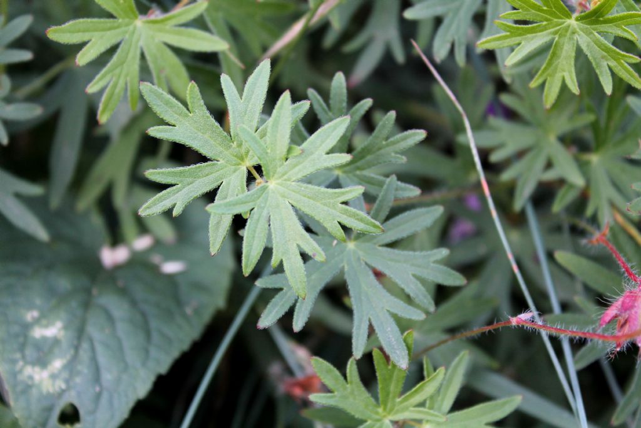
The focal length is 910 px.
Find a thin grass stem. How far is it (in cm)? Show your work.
Position in the image: (499, 225)
Edges: (411, 41), (576, 412)
Apparent span = √((576 − 411)² + (412 − 41)²) = 406 px
Real span ≈ 8.5 cm
Distance from the camera = focal length × real span / apparent span = 910 × 8.5 / 406 = 19.1 cm
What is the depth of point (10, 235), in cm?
23.4
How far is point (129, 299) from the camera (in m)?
0.231
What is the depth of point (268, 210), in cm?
16.1
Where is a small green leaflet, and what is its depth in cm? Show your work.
Position in the image: (366, 279)
Edges: (258, 326), (445, 249)
Apparent span = √((445 − 258)² + (326 − 249)²) = 202 px
Real span ≈ 4.0 cm
Distance from the camera = focal length × real span / apparent span = 910 × 4.0 / 202 = 18.0 cm
